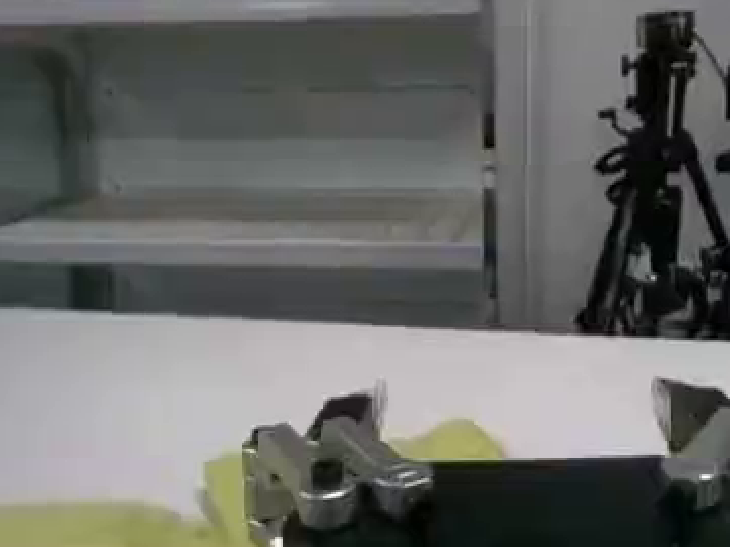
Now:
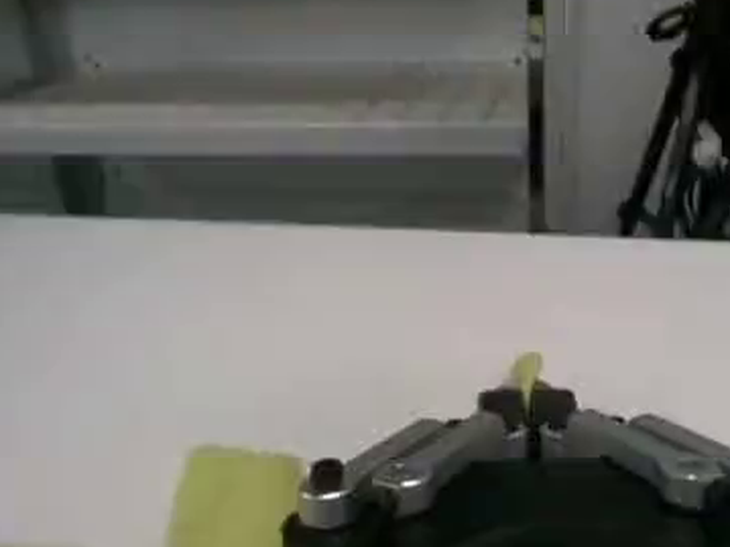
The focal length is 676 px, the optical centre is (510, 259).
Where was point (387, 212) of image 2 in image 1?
[367, 319]
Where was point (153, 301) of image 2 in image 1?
[187, 369]
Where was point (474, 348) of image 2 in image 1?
[408, 399]
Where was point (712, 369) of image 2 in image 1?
[562, 411]
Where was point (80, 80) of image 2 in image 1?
[102, 199]
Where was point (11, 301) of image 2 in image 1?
[85, 369]
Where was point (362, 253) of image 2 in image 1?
[338, 339]
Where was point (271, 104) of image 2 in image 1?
[270, 223]
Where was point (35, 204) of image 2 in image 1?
[47, 307]
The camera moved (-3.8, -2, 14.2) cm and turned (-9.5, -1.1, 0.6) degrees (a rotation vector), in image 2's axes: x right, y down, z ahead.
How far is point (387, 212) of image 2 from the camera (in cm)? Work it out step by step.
Match in image 1: (367, 319)
Lens distortion: small
With the camera's turn undone = (367, 319) rotated by (9.5, 1.1, -0.6) degrees = (381, 208)
Disparity in x = 381 - 387 = -6 px, too small to triangulate
Depth by eye: about 126.5 cm
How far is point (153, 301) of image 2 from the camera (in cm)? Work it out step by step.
Match in image 1: (187, 369)
Lens distortion: small
With the camera's turn undone = (187, 369) rotated by (9.5, 1.1, -0.6) degrees = (208, 259)
Disparity in x = 208 - 153 = 55 px
Pixels from centre = 208 - 510 = -302 px
Depth = (focal length * move right - pixels from centre * move ahead) / disparity = (676 * (-3.8) - (-302) * 14.2) / 55 = (-2568.8 - (-4288.4)) / 55 = 1719.6 / 55 = 31.3 cm
